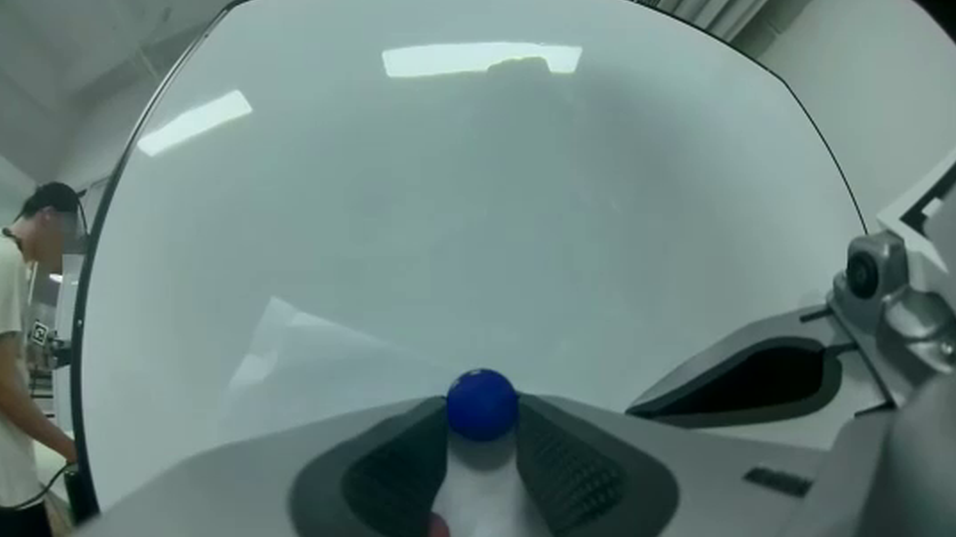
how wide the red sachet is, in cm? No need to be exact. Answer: No red sachet in view.
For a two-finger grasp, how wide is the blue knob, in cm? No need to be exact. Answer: 3
